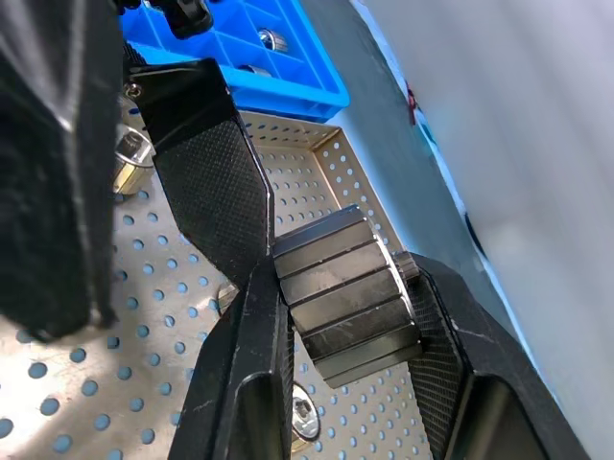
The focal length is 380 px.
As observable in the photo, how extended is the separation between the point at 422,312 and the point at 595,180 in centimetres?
57.0

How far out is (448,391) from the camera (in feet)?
0.212

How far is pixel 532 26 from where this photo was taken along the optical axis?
541mm

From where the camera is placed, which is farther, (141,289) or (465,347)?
(141,289)

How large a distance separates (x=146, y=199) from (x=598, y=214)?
56.7 centimetres

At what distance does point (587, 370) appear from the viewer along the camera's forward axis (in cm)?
52.0

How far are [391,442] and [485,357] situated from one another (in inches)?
10.18

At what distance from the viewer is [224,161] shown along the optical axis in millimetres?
105

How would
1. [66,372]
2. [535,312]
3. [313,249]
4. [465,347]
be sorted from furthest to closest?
[535,312], [66,372], [313,249], [465,347]

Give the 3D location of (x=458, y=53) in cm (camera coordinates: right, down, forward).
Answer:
(25.6, -29.4, 62.0)

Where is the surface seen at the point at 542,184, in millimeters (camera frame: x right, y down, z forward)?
(349, -68, 548)

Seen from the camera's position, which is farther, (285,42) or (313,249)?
(285,42)

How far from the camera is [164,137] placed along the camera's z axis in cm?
10.9

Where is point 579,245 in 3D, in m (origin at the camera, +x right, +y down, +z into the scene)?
(0.384, 0.021, 0.520)

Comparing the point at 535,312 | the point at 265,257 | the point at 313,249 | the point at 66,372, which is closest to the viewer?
the point at 313,249

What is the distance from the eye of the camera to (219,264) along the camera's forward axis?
10.4cm

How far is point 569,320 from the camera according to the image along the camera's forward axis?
53.1 cm

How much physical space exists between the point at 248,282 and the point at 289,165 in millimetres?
266

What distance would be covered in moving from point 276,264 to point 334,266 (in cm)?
1.3

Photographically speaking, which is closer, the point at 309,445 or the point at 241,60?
the point at 309,445

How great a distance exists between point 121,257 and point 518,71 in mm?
610

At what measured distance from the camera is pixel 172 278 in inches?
8.18

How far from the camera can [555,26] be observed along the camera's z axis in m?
0.522
